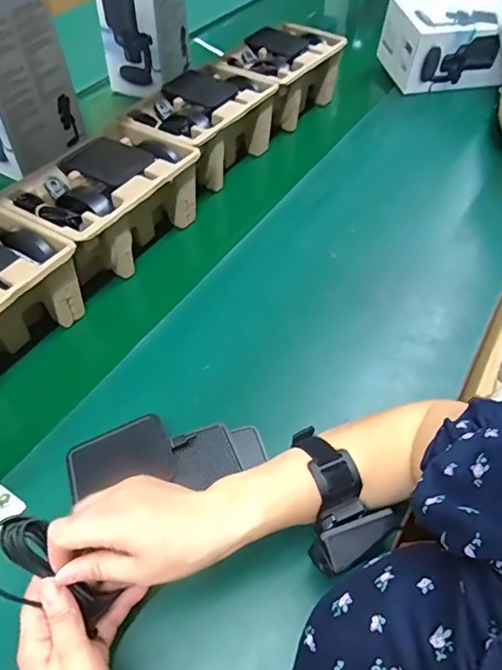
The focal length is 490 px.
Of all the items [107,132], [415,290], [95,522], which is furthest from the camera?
[107,132]

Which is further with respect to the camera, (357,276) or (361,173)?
(361,173)

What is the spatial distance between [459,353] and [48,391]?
19.07 inches

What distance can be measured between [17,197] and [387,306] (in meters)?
0.47

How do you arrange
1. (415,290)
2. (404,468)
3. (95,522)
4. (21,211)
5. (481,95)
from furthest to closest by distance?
1. (481,95)
2. (415,290)
3. (21,211)
4. (404,468)
5. (95,522)

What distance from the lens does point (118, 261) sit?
63.6 centimetres

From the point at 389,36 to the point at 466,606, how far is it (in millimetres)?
1133

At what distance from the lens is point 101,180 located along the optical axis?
623 millimetres

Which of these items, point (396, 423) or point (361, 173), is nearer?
point (396, 423)

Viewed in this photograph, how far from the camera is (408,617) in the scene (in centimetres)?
23.2

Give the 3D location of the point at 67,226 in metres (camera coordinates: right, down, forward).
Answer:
(-0.202, -0.119, 0.553)

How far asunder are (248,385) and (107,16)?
2.470 feet

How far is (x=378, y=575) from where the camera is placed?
0.872ft

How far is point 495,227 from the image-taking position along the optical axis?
0.72m

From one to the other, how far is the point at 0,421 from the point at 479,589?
1.621 feet

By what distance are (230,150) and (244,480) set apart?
23.38 inches

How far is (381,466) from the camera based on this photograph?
1.230ft

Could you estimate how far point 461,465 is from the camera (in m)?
0.27

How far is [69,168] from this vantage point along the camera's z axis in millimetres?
642

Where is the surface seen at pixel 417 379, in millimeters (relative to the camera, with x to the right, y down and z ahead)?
(189, 50, 540)

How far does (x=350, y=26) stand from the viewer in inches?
78.59

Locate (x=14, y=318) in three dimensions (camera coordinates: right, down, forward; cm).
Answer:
(-26.7, -1.8, 56.2)

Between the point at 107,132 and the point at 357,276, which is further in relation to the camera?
the point at 107,132
